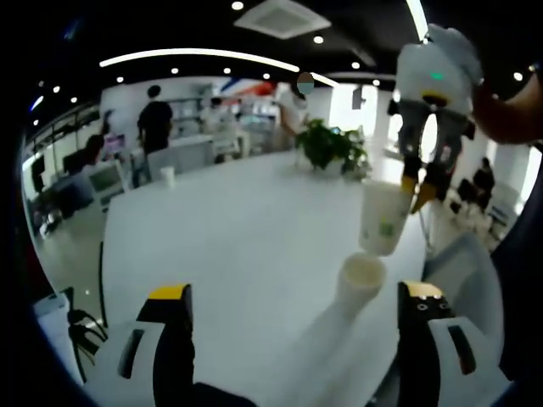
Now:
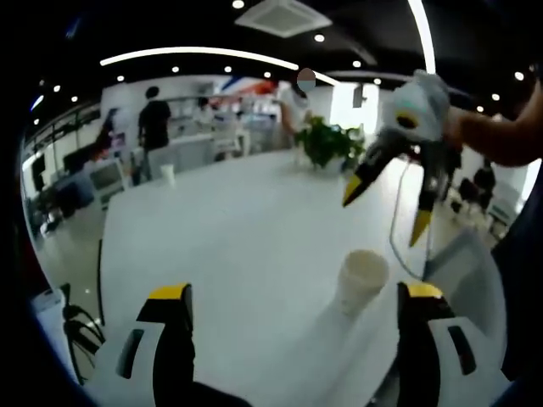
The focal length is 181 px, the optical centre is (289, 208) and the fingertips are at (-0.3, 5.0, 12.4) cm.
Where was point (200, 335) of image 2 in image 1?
[201, 336]
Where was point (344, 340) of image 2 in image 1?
[342, 341]
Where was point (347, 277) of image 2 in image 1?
[345, 281]
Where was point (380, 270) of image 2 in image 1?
[378, 274]
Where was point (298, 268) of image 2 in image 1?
[297, 271]
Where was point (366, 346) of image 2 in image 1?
[365, 346]
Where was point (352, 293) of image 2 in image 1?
[350, 296]
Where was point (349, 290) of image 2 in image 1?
[348, 293]
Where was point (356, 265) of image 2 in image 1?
[354, 269]
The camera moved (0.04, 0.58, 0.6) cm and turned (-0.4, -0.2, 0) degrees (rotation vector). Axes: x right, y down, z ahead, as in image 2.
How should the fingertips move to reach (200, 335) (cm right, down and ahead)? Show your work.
In image 1: (201, 336)
Lens distortion: too large to triangulate
Depth by eye ≈ 21.3 cm
Right of the camera ≈ -14.4 cm
Down from the camera ≈ 20.5 cm
Offset = (right, down, depth) - fingertips = (-14.4, 20.5, 21.3) - (-0.3, 5.0, 12.4) = (-14.1, 15.5, 8.9) cm
Between the fingers? no
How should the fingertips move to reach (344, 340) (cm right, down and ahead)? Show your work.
In image 1: (342, 341)
Lens distortion: too large to triangulate
Depth by eye ≈ 22.5 cm
Right of the camera ≈ 8.8 cm
Down from the camera ≈ 21.2 cm
Offset = (right, down, depth) - fingertips = (8.8, 21.2, 22.5) - (-0.3, 5.0, 12.4) = (9.1, 16.2, 10.1) cm
Between the fingers? no
